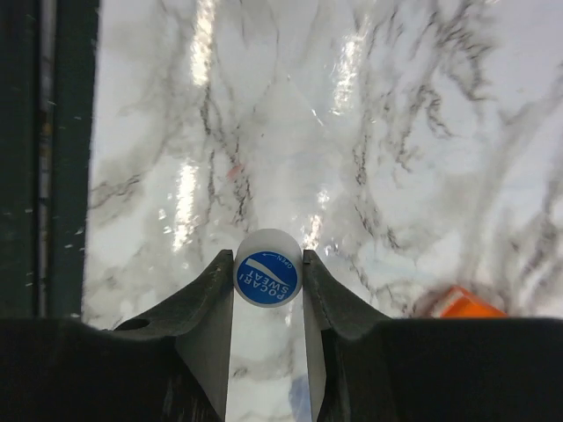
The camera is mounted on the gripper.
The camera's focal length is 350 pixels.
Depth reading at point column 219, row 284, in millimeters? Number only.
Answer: 106
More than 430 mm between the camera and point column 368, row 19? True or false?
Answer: False.
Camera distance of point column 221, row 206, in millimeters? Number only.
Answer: 227
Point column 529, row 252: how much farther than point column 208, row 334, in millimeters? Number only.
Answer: 156
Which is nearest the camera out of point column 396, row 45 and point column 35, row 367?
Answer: point column 35, row 367
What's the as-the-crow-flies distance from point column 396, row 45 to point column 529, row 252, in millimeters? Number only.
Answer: 165
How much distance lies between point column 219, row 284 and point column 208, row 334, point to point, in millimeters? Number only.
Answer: 29
